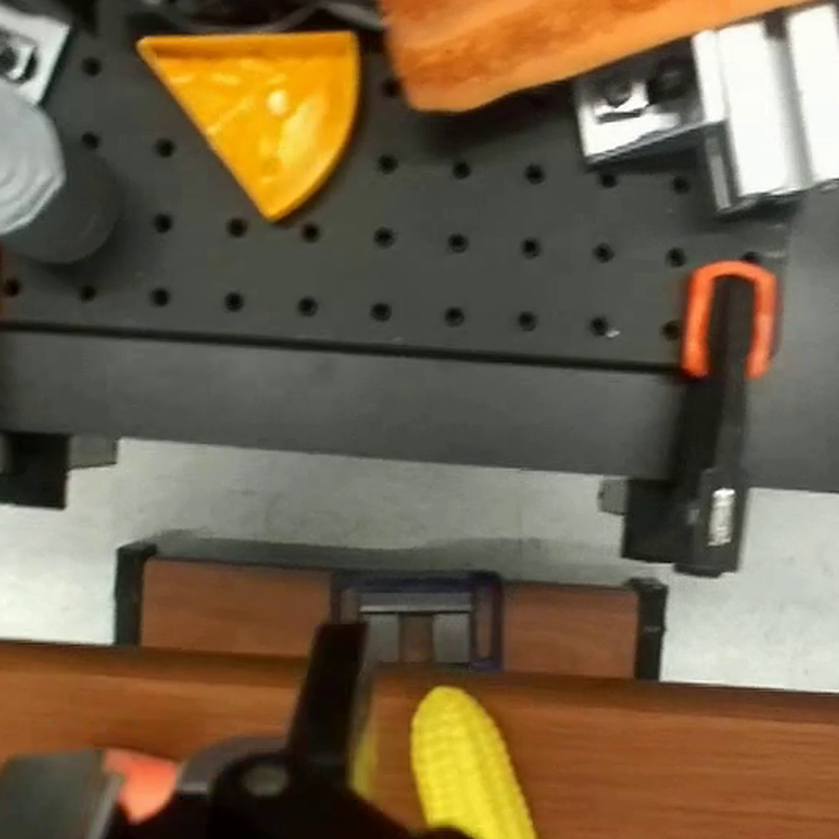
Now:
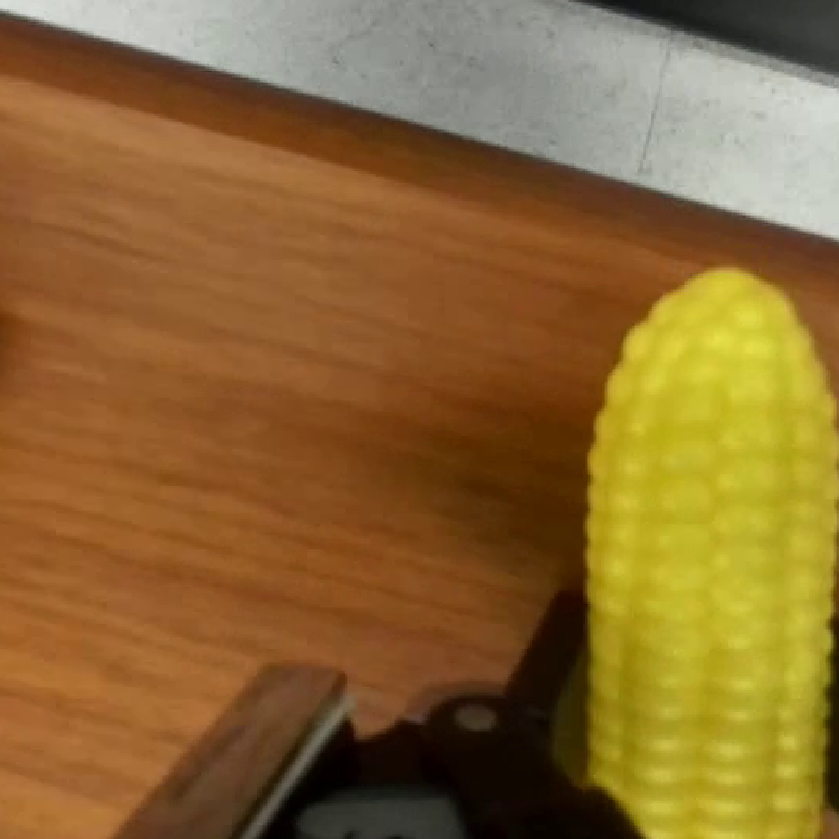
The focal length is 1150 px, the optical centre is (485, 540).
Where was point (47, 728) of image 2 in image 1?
out of view
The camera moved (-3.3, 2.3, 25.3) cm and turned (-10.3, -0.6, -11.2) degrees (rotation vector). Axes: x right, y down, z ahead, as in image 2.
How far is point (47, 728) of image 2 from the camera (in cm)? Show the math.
Same point in image 1: out of view, so can't triangulate
Depth: about 18.3 cm
